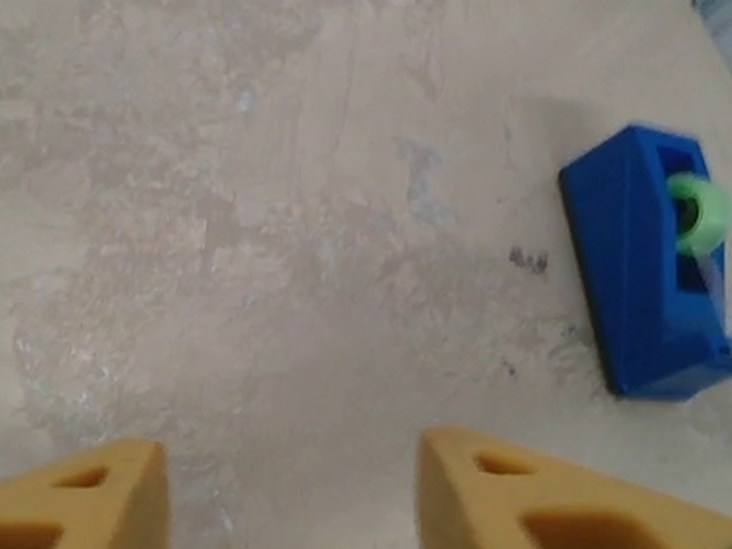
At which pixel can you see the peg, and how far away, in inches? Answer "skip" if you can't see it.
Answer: skip
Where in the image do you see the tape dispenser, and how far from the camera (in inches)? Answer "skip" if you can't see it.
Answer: (652, 268), 17.0 inches
